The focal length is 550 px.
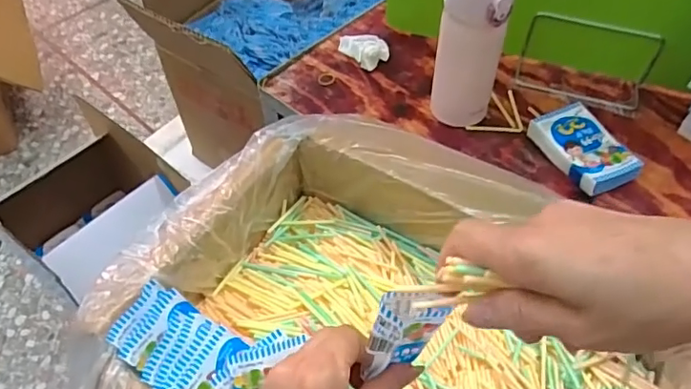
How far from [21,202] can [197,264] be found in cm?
54.6

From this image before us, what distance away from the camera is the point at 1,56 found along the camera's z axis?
138.4 cm

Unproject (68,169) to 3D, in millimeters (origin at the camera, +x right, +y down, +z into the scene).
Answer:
(-455, -41, 901)

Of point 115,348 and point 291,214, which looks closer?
point 115,348

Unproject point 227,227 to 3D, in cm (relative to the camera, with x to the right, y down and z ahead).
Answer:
(-10.7, 3.0, 50.1)

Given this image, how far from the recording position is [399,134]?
1.757 feet

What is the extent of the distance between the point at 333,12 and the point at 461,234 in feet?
2.687

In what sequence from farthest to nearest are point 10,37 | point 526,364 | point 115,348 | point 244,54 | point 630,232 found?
point 10,37 > point 244,54 > point 526,364 > point 115,348 > point 630,232

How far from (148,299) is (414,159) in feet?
0.901

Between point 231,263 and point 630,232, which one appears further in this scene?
point 231,263

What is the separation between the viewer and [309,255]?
0.554 m

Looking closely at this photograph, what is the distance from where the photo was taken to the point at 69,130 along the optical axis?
156.4cm

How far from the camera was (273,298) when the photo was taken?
51.8 centimetres

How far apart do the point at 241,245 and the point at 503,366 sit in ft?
0.862

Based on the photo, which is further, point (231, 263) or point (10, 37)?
point (10, 37)

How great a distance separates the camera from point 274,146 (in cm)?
52.9

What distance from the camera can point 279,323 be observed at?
0.500 m

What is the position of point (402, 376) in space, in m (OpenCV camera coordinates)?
(0.036, 0.116, 0.350)

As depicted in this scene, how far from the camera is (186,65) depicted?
0.906 metres

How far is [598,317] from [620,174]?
1.344 feet

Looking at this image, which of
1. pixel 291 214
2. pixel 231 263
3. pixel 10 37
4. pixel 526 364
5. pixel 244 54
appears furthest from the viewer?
pixel 10 37

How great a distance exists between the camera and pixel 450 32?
572 millimetres

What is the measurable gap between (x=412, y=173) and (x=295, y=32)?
1.613ft
